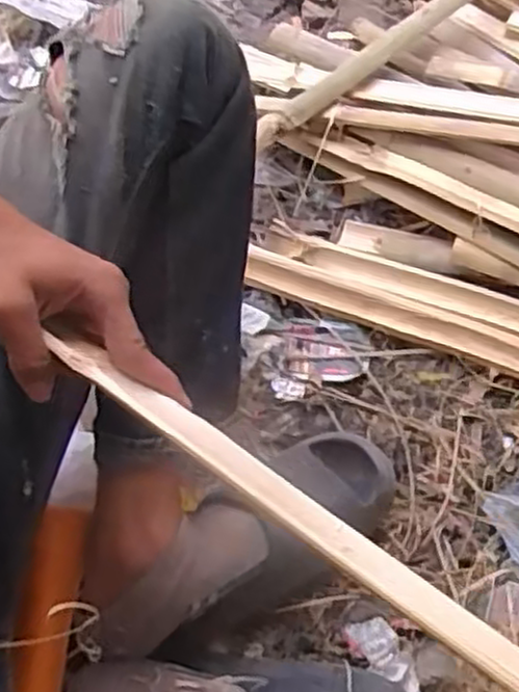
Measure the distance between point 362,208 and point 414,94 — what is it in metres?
0.145

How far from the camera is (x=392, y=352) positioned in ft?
2.708

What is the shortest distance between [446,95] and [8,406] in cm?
59.7

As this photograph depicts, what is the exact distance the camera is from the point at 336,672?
0.682 metres

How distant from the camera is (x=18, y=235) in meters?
0.460

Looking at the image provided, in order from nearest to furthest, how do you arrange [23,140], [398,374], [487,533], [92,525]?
[23,140] → [92,525] → [487,533] → [398,374]

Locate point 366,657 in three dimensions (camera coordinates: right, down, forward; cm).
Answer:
(9.9, 28.0, 70.2)

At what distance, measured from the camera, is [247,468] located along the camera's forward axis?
413mm

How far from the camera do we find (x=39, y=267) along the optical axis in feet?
1.468

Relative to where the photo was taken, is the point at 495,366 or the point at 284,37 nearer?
the point at 495,366

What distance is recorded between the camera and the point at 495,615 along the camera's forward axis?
0.697 metres

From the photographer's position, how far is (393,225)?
2.928 ft

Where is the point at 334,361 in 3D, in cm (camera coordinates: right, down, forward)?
(8.2, 1.5, 82.8)

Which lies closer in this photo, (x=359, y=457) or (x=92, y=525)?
(x=92, y=525)

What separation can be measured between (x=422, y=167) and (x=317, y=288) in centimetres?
18.0

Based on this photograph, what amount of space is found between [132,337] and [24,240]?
8.2 centimetres

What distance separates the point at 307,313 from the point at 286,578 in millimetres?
280

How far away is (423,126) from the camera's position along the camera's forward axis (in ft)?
2.753

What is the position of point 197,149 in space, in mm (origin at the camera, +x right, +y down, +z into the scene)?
(-44, -146, 573)

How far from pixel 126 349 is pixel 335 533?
0.160 meters

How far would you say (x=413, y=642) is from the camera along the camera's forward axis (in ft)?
2.292

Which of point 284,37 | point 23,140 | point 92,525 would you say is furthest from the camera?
point 284,37
